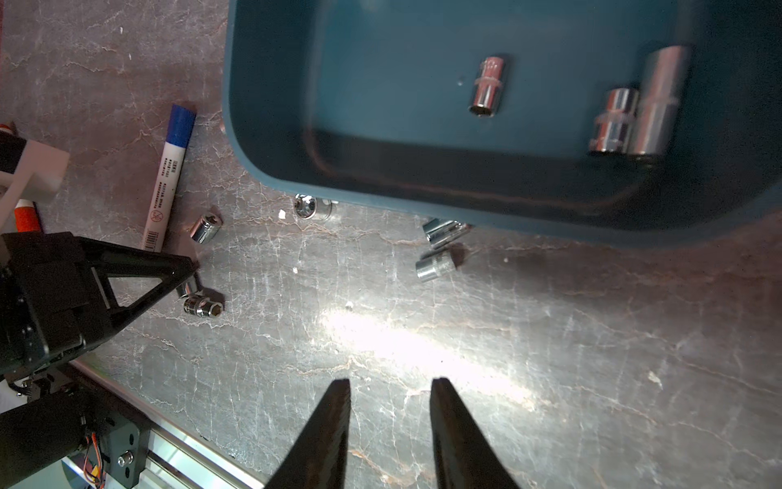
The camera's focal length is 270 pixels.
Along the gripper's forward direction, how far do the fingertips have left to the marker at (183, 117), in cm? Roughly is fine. 20
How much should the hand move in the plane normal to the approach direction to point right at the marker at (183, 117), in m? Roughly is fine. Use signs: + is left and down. [+0.18, -0.07]
